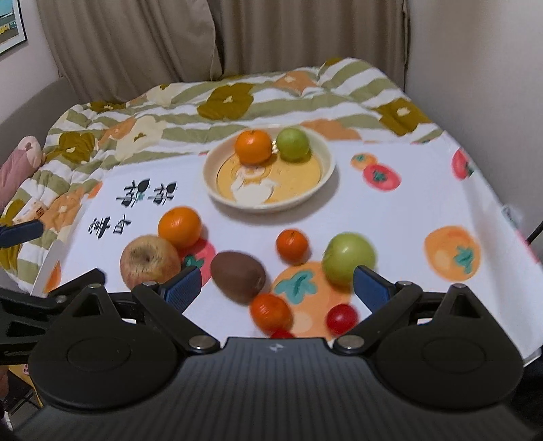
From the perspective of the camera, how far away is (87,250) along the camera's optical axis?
0.327 meters

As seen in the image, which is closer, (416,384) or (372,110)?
(416,384)

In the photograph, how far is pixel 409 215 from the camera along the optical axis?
309 millimetres

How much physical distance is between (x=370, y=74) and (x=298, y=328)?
3.526 feet

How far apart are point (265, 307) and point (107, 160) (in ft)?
3.191

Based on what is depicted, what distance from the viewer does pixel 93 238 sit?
34.2cm

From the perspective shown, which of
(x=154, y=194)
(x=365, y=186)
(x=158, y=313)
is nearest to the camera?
(x=158, y=313)

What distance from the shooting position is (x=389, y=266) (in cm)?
26.6

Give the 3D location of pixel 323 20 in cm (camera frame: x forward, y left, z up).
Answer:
(104.2, -25.6, 100.2)

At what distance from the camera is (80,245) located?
0.335 meters

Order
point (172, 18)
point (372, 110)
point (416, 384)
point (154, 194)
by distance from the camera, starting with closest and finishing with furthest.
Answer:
point (416, 384)
point (154, 194)
point (372, 110)
point (172, 18)

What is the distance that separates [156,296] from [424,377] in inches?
3.33

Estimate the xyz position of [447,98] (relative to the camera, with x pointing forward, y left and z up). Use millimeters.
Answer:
(853, -768, 496)

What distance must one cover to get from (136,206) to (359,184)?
360mm

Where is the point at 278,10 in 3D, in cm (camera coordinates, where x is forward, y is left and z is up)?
(101.1, -2.0, 103.5)

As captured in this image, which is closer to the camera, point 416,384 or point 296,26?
point 416,384

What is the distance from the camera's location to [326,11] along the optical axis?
0.998m

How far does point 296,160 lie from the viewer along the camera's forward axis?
0.401 metres

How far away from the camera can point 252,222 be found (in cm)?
33.2

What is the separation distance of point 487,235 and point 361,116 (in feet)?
2.079

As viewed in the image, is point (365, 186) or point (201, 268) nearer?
point (201, 268)

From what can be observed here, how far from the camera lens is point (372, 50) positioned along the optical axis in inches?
45.10

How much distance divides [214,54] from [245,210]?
1100mm
